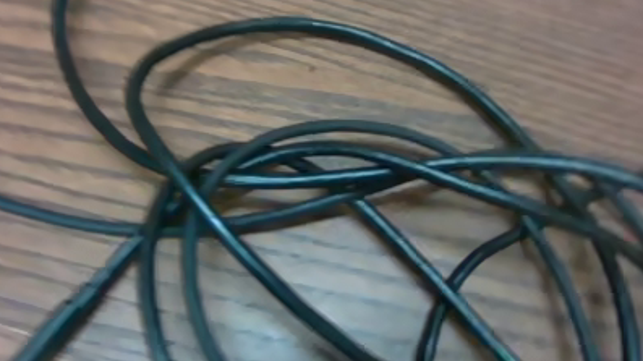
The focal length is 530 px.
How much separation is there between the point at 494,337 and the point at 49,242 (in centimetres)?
13.9

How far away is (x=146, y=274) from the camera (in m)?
0.15

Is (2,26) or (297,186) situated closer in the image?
(297,186)

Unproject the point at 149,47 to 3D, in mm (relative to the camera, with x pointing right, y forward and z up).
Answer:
(-63, 193, 48)

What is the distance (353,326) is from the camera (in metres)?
0.16

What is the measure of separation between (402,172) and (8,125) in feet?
0.43

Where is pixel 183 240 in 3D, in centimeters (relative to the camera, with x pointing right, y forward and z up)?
(-4.0, 15.1, -1.7)

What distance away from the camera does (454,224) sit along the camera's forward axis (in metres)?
0.17

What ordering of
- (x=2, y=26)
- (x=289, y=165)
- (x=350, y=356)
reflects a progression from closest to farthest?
(x=350, y=356) → (x=289, y=165) → (x=2, y=26)

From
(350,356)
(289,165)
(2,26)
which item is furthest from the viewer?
(2,26)

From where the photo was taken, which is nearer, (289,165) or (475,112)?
(289,165)

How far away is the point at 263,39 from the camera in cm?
19.9

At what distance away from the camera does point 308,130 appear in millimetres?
177

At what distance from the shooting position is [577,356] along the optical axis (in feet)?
0.52

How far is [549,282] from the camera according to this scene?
16.8 cm

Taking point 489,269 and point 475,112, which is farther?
point 475,112

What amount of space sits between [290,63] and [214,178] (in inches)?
2.54

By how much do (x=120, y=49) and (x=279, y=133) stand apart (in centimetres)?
7.2

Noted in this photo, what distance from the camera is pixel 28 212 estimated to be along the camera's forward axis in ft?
0.54

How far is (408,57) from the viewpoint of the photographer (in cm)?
19.9

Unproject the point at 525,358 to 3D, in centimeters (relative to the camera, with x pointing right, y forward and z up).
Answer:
(6.2, 15.7, -5.4)

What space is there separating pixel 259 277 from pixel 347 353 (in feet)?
0.11
